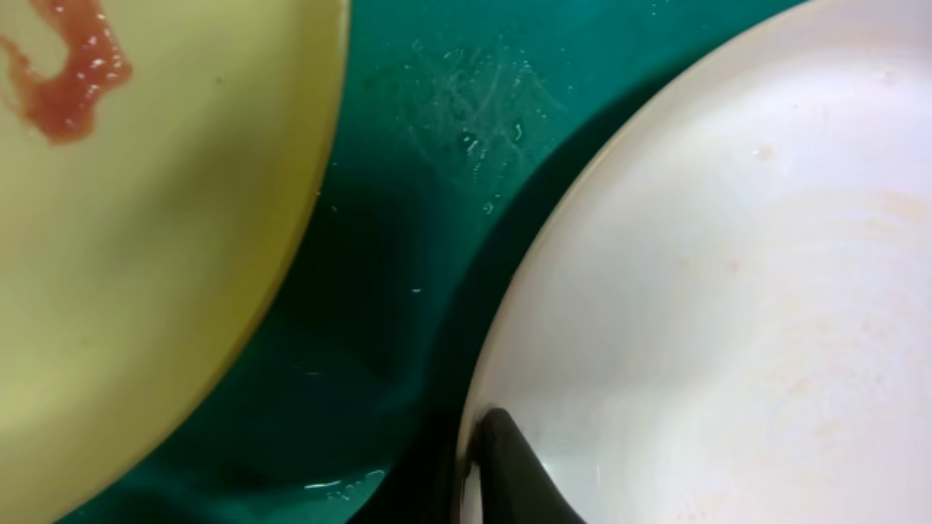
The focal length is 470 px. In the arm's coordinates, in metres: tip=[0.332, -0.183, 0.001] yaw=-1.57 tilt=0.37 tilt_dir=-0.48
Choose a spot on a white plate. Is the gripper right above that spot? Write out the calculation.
White plate: at (707, 358)
Spot straight below the gripper: (463, 430)
Offset right in the picture: about 0.056 m
Offset up in the picture: about 0.011 m
Picture right, in the arm's axes = (cos(yaw), sin(yaw)) = (cos(-1.57), sin(-1.57)) = (0.001, -1.000)
Picture up, in the arm's axes = (-sin(yaw), cos(yaw)) = (1.000, 0.001)
Move = offset right * picture right + offset up * picture up = 0.056 * (0.001, -1.000) + 0.011 * (1.000, 0.001) = (0.011, -0.056) m
New position = tip + move = (0.332, -0.183) + (0.011, -0.056) = (0.343, -0.239) m
Length of the move = sqrt(0.011^2 + (-0.056)^2) = 0.057 m
Lined up (within 0.02 m)? 0.057 >= 0.02, so no
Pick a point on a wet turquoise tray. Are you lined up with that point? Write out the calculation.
Wet turquoise tray: at (497, 86)
Spot straight below the gripper: (463, 430)
Offset right in the picture: about 0.006 m
Offset up in the picture: about 0.068 m
Picture right, in the arm's axes = (cos(yaw), sin(yaw)) = (cos(-1.57), sin(-1.57)) = (0.001, -1.000)
Picture up, in the arm's axes = (-sin(yaw), cos(yaw)) = (1.000, 0.001)
Move = offset right * picture right + offset up * picture up = 0.006 * (0.001, -1.000) + 0.068 * (1.000, 0.001) = (0.068, -0.006) m
New position = tip + move = (0.332, -0.183) + (0.068, -0.006) = (0.400, -0.189) m
Length of the move = sqrt(0.068^2 + (-0.006)^2) = 0.068 m
Lined up (within 0.02 m)? 0.068 >= 0.02, so no
